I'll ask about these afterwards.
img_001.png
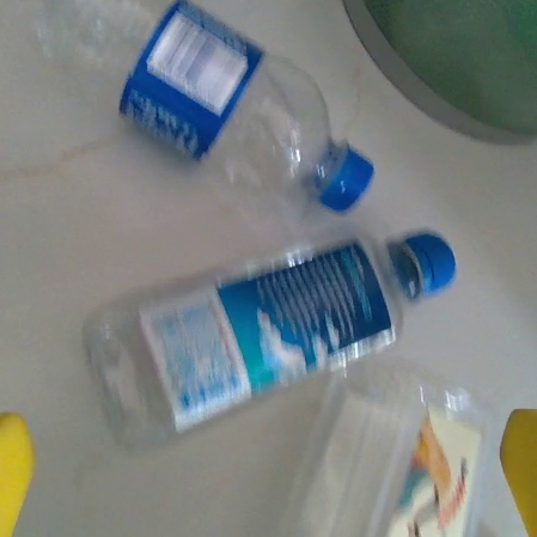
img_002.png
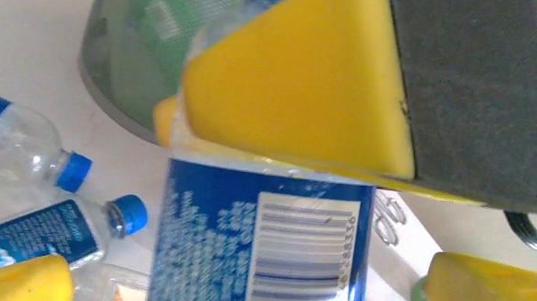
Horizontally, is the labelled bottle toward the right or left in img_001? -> Left.
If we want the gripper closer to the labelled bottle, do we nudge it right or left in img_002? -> Left.
